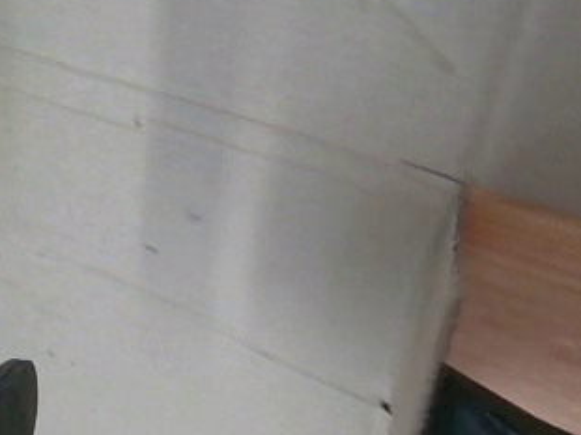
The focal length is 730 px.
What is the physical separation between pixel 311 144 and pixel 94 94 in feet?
0.212

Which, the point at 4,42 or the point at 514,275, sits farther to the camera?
the point at 4,42

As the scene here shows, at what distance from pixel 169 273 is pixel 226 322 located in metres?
0.022

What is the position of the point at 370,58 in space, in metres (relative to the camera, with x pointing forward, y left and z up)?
(0.163, -0.017, 0.034)

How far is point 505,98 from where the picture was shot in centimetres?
15.3

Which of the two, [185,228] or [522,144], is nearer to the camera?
[522,144]

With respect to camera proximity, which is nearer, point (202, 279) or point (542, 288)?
point (542, 288)

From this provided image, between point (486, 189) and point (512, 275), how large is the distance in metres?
0.020

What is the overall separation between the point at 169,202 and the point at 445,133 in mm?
76

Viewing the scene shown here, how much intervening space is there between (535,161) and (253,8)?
0.234 ft

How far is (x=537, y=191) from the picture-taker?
155 mm

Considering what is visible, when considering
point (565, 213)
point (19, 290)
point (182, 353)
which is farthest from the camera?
point (19, 290)

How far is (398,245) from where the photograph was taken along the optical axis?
17.1 centimetres

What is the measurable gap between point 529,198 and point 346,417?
0.074 metres

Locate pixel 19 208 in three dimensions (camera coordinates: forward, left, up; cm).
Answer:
(22.1, 8.4, 0.3)

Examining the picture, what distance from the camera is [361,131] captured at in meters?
0.168

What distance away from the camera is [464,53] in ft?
0.506

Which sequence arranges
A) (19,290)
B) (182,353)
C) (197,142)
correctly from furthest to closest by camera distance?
(19,290) → (182,353) → (197,142)

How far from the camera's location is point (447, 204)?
0.164 meters

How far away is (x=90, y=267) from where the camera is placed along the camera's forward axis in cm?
21.5

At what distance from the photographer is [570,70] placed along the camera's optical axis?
0.482 ft

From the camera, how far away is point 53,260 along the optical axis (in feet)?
0.724

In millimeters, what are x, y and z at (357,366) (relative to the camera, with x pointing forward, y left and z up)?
(184, -17, -38)
